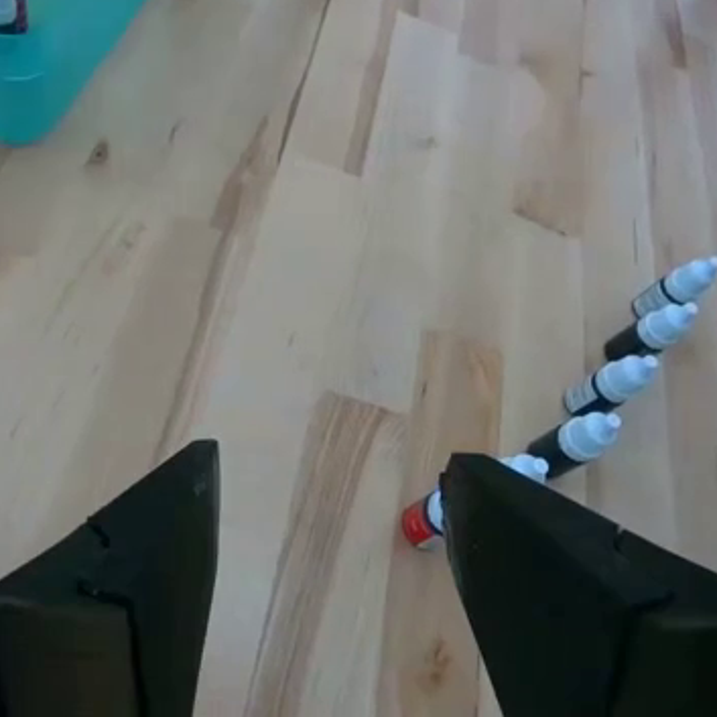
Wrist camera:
The lateral move that lines the hand up with the tiny white-capped bottle near <663, 328> is 7 in to the right.
The distance from the camera to the tiny white-capped bottle near <663, 328> is 12 in.
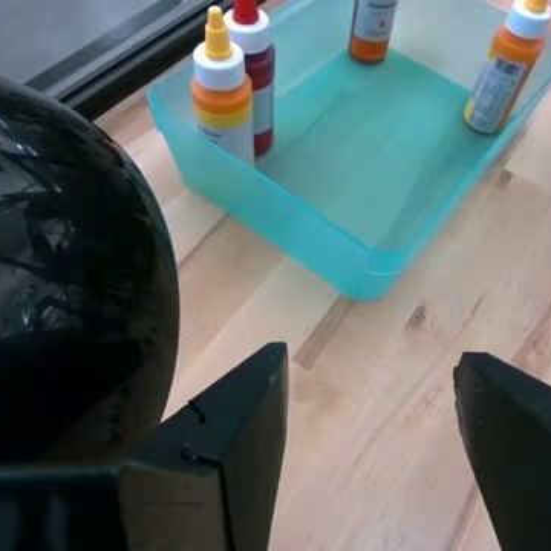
The lateral move that lines the hand up with the orange-capped bottle near <519, 39> is 5 in to the right.
The distance from the camera to the translucent green tray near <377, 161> is 15 in.
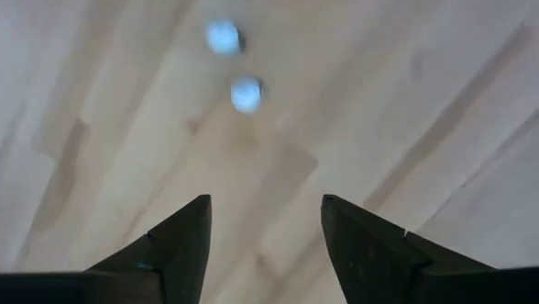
The distance from the camera to the white round cap near <247, 106> is 7 in.
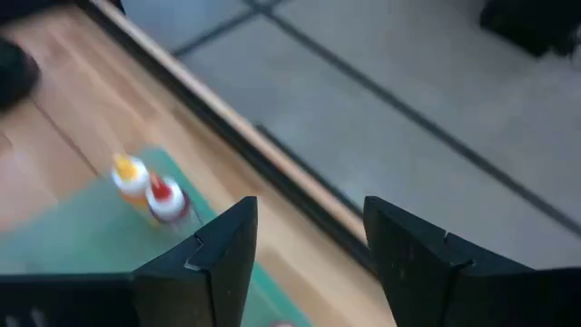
The distance from the camera to the red-capped food coloring bottle near <168, 199> is 9 in.
